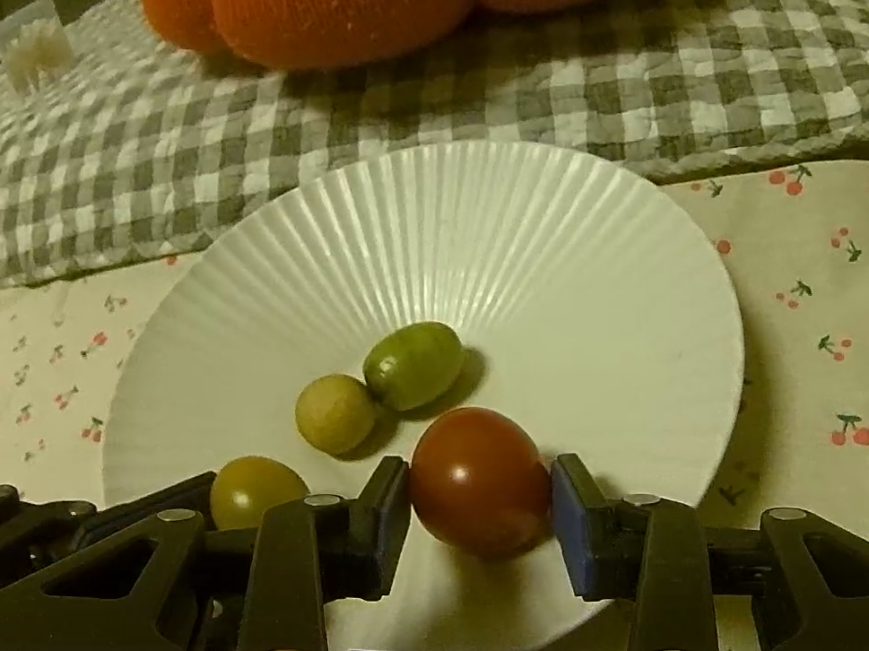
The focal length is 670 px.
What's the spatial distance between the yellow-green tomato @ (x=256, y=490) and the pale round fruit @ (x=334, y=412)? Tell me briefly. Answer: Straight line: 5.5 centimeters.
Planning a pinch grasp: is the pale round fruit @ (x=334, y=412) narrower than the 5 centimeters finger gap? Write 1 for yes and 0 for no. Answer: 1
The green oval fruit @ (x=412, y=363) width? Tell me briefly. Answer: Somewhere near 3.3 centimeters.
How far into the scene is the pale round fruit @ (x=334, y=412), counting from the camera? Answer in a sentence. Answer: It's roughly 20.7 centimeters from the lens.
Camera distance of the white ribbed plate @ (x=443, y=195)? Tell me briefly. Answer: About 26.1 centimeters from the camera.
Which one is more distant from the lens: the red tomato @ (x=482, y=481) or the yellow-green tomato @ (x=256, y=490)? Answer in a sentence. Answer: The yellow-green tomato is the more distant one.
